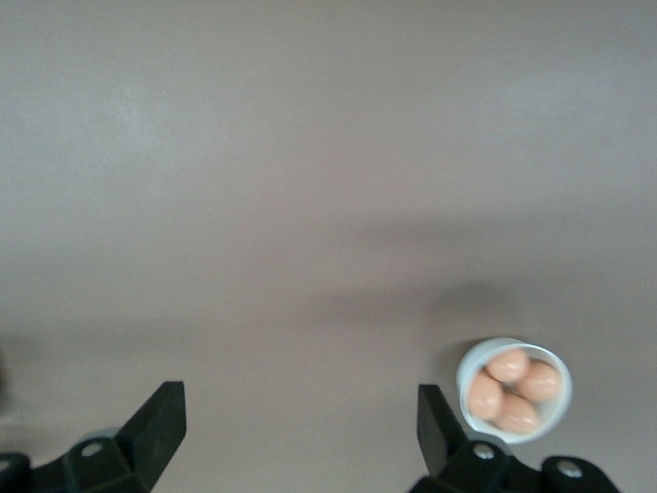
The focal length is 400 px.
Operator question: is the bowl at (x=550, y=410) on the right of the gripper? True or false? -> true
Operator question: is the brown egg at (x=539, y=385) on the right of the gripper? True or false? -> true
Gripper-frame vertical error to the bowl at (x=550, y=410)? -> For the arm to point straight at the bowl at (x=550, y=410), its up/down shift in the gripper frame is 15.3 cm down.
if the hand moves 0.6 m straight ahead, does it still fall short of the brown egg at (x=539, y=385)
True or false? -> false
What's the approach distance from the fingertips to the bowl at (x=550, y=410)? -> 25.8 cm more.
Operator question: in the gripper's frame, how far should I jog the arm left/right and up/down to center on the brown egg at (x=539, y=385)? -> Move the gripper 23.8 cm to the right and 11.9 cm down.
